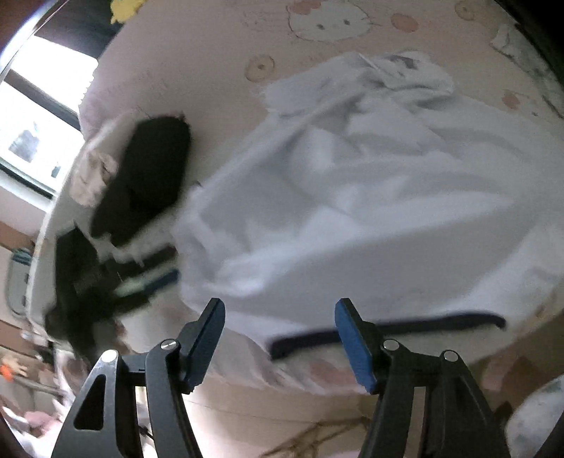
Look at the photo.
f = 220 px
Where along the depth axis is the spot at pixel (175, 131), counting from the camera? Measure in inches. Just the number.

11.7

What's the depth of the spot at pixel (396, 402) in this frame? Measure in inches. Just the number.

1.8

Which of the spot at pixel (197, 138) and the folded black garment seen at (144, 183) is at the front, depth-wise?

folded black garment seen at (144, 183)

